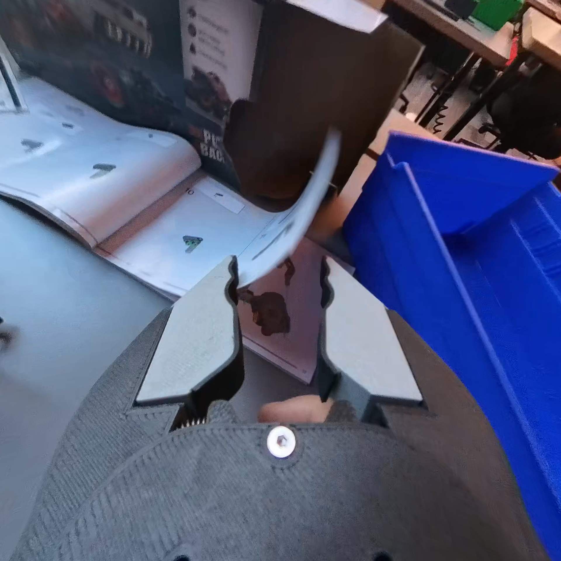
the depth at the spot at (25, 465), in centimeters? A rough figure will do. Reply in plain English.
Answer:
The z-distance from the camera to the spot at (25, 465) is 13 cm.
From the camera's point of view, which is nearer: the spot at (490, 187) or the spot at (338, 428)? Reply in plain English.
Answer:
Measured from the camera, the closer of the spot at (490, 187) and the spot at (338, 428) is the spot at (338, 428).
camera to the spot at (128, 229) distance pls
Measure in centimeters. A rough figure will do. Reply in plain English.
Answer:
The range from the camera to the spot at (128, 229) is 20 cm.
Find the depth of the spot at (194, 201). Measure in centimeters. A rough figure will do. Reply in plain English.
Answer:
Along the camera's viewing axis, the spot at (194, 201) is 22 cm out.
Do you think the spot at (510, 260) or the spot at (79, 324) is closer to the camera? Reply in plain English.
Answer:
Of the spot at (510, 260) and the spot at (79, 324), the one in front from the camera's view is the spot at (79, 324).
